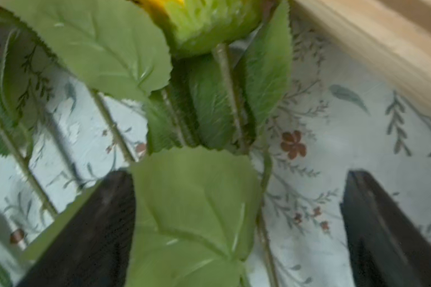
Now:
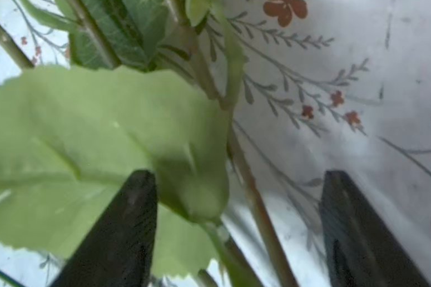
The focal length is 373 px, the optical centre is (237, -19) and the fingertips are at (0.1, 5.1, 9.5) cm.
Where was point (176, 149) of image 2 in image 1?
[235, 208]
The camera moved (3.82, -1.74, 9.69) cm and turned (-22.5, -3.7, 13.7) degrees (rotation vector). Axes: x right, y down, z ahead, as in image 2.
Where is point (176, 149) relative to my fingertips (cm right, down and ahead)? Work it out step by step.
Same point in image 1: (235, 208)
Lens distortion: small, but non-square pixels can throw off triangulation
Estimated depth ≈ 9.0 cm
Right of the camera ≈ -1.5 cm
Down from the camera ≈ 3.8 cm
Offset = (right, down, depth) − fingertips = (-1.5, 3.8, 9.0) − (0.1, 5.1, 9.5) = (-1.6, -1.3, -0.5) cm
Is that point where the fingertips would close? maybe
